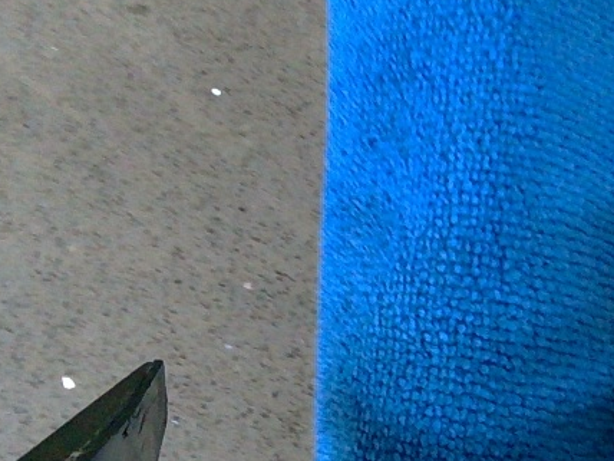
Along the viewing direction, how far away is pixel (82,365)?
27.7 cm, roughly.
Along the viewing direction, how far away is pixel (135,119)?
31.2 cm, roughly.
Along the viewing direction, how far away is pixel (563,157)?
9.9 cm, roughly.
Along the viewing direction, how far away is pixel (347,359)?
9.6 cm, roughly.
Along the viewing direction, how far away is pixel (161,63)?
31.9 cm, roughly.
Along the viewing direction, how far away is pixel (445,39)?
10.6 cm, roughly.
